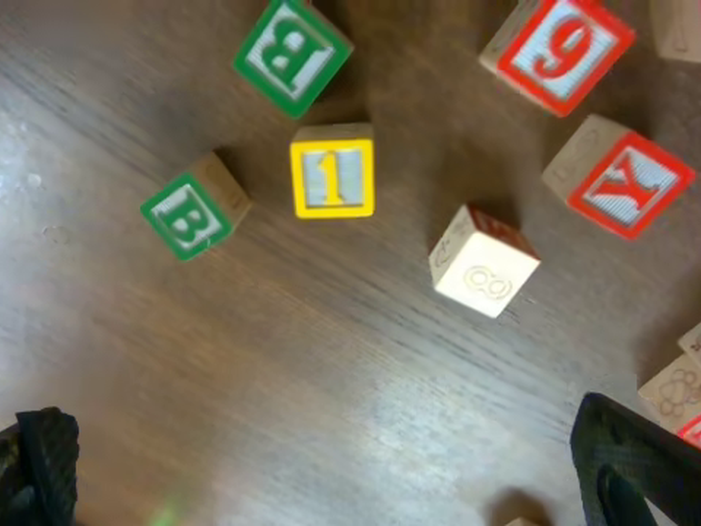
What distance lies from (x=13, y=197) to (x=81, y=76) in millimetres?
76

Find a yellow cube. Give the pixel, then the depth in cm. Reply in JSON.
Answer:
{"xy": [332, 174], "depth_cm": 17.9}

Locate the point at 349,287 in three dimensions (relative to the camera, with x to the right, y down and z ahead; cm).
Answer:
(-0.1, 1.2, 23.5)

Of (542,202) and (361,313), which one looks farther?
(361,313)

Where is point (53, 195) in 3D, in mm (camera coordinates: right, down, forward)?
(-147, -34, 221)

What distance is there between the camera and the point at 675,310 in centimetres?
23.0

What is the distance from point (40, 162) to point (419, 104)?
17.8 centimetres

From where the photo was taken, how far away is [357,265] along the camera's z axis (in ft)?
0.752

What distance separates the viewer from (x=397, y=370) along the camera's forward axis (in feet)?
0.840

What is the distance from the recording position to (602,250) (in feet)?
0.718

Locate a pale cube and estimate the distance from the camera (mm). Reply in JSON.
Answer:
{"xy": [484, 263], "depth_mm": 190}

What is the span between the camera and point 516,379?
0.254 m

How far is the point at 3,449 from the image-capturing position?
0.229 feet

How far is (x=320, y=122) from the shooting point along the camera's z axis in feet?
0.655

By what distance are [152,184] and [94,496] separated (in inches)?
9.97

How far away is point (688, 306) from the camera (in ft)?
0.749

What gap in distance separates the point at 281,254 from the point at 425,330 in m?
0.082

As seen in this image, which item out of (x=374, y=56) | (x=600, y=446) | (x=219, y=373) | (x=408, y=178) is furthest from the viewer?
(x=219, y=373)

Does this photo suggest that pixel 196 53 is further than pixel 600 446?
Yes
